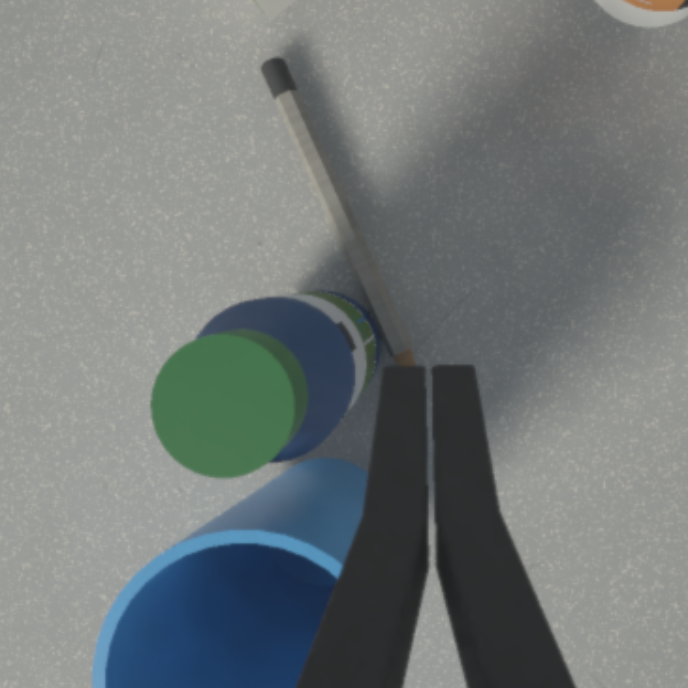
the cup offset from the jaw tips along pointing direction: 0.008 m
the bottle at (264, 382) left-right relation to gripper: Left
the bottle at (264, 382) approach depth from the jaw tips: 0.018 m
